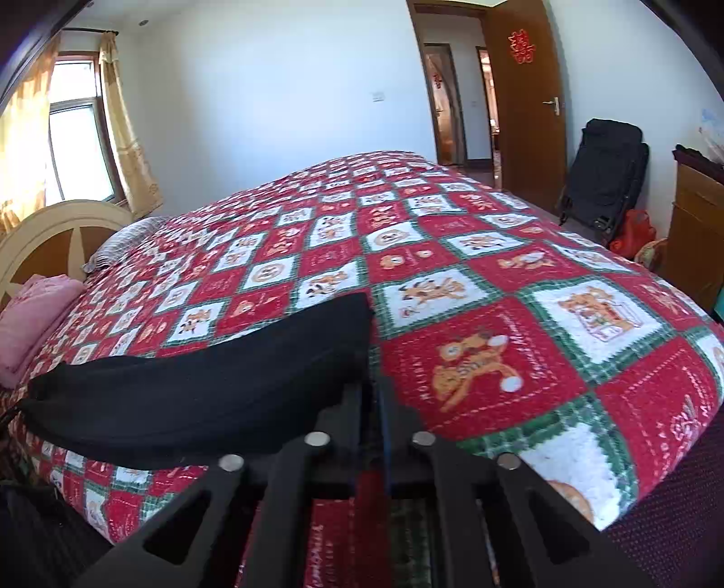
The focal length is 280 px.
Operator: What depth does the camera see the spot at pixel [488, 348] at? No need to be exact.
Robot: 5 in, roughly.
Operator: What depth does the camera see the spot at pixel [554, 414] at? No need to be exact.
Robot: 3 in, roughly.
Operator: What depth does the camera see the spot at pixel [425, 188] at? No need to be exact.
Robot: 23 in, roughly.
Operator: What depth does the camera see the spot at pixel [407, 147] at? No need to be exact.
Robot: 83 in, roughly.
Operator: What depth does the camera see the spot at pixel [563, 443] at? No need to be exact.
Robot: 3 in, roughly.
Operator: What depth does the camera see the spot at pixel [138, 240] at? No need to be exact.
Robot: 45 in, roughly.
